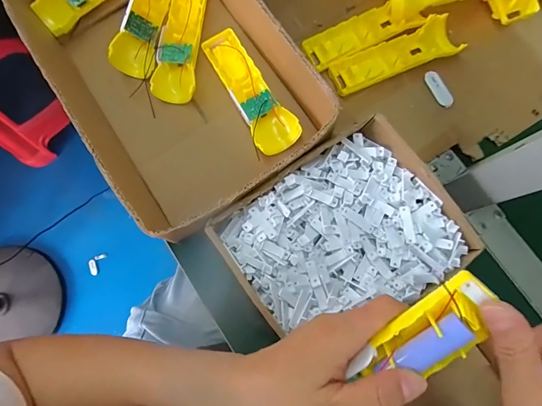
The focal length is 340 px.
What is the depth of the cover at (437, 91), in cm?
42.7
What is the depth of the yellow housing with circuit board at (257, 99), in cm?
40.3
